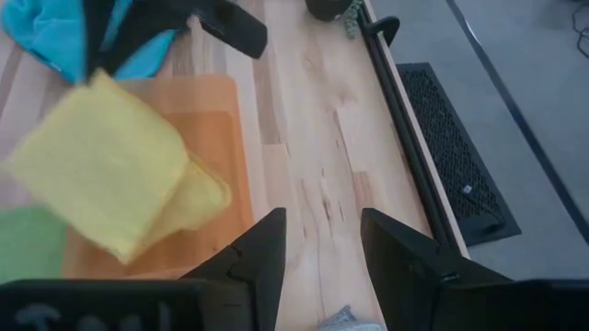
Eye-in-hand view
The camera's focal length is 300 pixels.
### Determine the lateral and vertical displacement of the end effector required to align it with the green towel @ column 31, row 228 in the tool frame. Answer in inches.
12.3 inches left and 5.1 inches down

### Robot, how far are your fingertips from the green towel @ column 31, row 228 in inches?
15.3 inches

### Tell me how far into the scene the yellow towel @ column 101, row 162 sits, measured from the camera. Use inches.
8.7 inches

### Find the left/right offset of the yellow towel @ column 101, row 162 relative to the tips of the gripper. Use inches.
6.1 inches left

